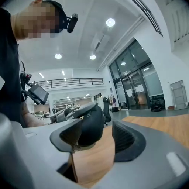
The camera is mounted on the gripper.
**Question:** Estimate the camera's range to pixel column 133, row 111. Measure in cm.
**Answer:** 273.3 centimeters

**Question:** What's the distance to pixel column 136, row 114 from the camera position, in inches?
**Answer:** 87.6 inches

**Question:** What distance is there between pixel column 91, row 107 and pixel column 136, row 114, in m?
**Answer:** 3.064 meters

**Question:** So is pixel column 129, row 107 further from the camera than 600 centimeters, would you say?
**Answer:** No

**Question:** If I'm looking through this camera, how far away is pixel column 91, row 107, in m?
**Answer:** 0.152 meters

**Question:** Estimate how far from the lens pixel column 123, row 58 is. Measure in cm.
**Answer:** 331.6 centimeters

